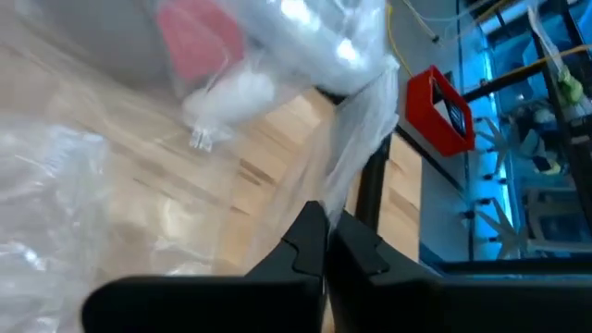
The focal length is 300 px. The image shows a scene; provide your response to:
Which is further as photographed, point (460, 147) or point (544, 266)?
point (460, 147)

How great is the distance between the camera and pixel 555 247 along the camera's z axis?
185.0 cm

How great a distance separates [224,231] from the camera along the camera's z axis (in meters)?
0.218

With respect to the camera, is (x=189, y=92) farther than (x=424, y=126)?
No

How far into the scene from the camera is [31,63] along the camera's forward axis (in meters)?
0.188

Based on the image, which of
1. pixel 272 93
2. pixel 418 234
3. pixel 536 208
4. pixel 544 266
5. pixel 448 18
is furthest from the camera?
pixel 448 18

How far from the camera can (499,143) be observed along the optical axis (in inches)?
111.92

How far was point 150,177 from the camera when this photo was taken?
7.31 inches

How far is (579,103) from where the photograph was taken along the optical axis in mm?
1679

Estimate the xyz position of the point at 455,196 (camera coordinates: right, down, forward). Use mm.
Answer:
(1223, 233, 2250)

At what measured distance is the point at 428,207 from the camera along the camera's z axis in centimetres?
195.8

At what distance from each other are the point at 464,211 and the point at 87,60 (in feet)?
8.423

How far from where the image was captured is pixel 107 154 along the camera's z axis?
0.171m

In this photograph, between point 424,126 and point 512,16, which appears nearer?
point 424,126

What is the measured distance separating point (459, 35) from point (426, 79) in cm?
196.2

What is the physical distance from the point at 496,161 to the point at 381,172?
3.164 m

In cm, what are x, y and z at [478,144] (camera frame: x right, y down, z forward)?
(177.1, -20.2, 284.5)

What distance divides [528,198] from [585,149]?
1.015 m

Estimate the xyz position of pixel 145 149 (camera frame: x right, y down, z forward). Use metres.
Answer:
(-0.095, -0.011, 0.191)

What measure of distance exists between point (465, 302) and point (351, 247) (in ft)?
0.122

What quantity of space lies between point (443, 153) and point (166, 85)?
2.387 meters

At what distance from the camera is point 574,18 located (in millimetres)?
3140

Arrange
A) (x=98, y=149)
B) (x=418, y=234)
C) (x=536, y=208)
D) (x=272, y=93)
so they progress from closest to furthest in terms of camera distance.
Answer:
1. (x=98, y=149)
2. (x=272, y=93)
3. (x=418, y=234)
4. (x=536, y=208)
